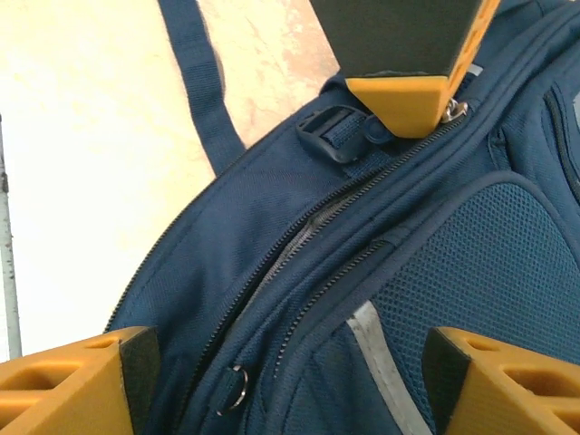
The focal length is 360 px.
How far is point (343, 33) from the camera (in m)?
0.097
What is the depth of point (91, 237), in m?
0.202
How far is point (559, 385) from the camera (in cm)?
6.7
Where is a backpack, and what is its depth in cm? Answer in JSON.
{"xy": [293, 292], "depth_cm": 11.8}
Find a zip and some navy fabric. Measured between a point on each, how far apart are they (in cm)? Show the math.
Zip: pixel (377, 245), depth ≈ 12.1 cm
Navy fabric: pixel (222, 144), depth ≈ 22.6 cm
Gap in the image plane ≈ 9.2 cm
Depth gap = 22.6 − 12.1 = 10.5 cm
Straight-line distance = √(gap in the image plane² + depth gap²) = √(9.2² + 10.5²) = 14.0 cm
